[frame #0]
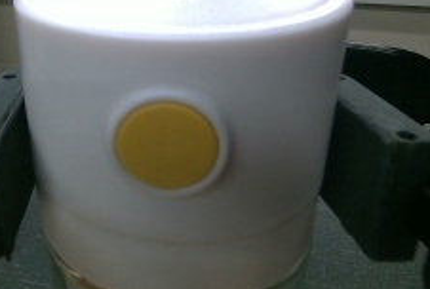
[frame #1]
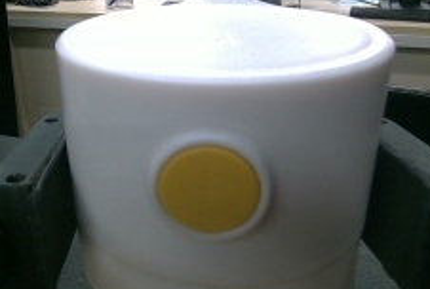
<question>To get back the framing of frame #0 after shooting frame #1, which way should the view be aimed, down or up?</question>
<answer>down</answer>
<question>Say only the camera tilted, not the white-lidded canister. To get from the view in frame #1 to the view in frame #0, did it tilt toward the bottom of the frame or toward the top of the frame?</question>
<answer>toward the bottom of the frame</answer>
